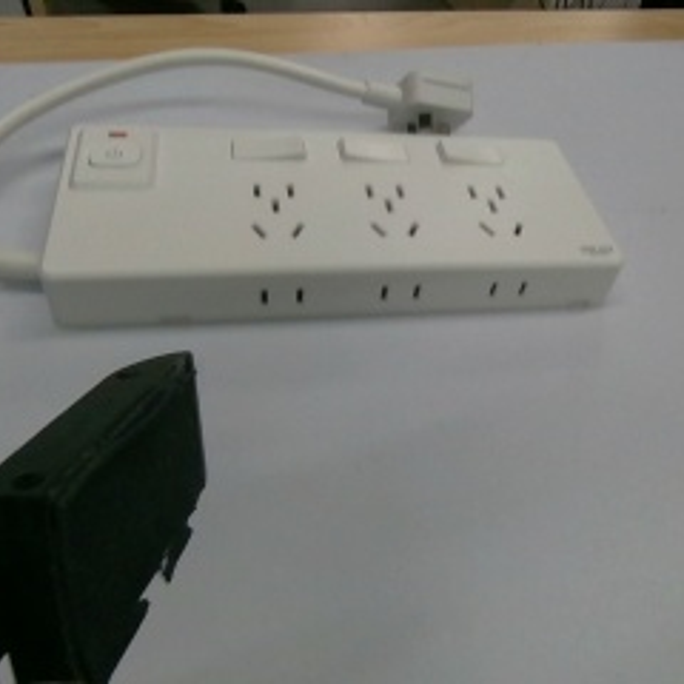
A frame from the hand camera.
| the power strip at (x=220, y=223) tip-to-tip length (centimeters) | 21.1 |
